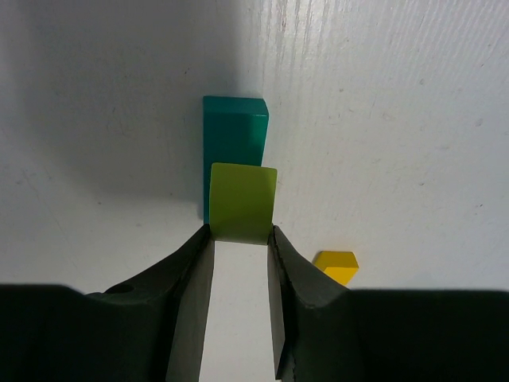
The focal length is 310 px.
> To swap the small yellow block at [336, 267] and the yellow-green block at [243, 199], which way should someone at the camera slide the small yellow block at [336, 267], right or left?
left
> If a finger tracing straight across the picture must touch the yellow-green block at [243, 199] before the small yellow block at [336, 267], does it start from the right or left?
left
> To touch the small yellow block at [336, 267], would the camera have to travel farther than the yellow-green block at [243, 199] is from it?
yes
